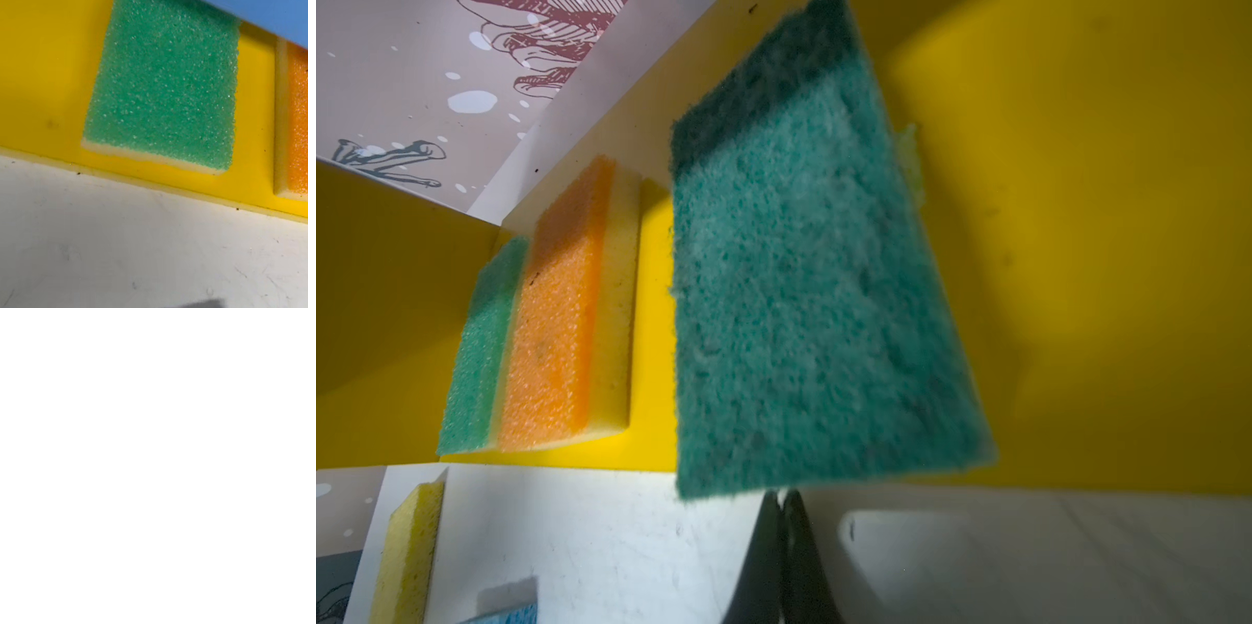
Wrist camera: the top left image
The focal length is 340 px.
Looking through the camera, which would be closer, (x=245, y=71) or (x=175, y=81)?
(x=175, y=81)

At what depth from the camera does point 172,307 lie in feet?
0.567

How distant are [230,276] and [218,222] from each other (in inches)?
1.12

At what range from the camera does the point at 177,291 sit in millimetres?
176

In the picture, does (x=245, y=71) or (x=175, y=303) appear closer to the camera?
(x=175, y=303)

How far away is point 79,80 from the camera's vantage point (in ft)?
0.615

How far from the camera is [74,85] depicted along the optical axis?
18.6 centimetres

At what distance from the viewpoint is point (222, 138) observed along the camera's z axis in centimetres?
17.0

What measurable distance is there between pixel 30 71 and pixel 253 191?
12.4 cm

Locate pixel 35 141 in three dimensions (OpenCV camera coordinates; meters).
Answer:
(-0.049, -0.005, 0.175)

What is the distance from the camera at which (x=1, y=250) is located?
171mm

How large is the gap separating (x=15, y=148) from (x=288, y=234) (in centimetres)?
14.9

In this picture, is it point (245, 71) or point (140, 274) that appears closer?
point (140, 274)

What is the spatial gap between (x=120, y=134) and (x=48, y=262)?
0.209 feet

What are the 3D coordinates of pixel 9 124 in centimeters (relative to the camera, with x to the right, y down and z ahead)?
(-5.9, -1.2, 17.6)

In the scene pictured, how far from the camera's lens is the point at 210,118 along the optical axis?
172 millimetres

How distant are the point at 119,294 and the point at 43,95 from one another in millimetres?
95

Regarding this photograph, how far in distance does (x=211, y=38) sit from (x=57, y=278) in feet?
0.441

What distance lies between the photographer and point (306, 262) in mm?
192

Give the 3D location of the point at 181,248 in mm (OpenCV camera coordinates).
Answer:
(16, 47, 183)

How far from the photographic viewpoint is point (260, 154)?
0.636ft
